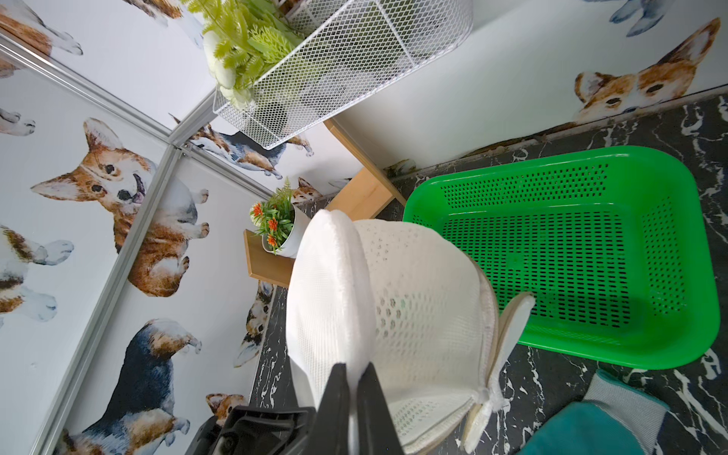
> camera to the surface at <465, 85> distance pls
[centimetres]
That's 47.8 centimetres.
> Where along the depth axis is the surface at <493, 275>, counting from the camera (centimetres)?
Looks like 47.7 centimetres.
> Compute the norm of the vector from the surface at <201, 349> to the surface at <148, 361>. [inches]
Somewhere around 4.9 inches.
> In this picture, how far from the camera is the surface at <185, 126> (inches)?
It's 26.0 inches away.
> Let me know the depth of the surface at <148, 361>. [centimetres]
Around 64.9 centimetres.
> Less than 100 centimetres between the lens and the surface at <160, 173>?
Yes
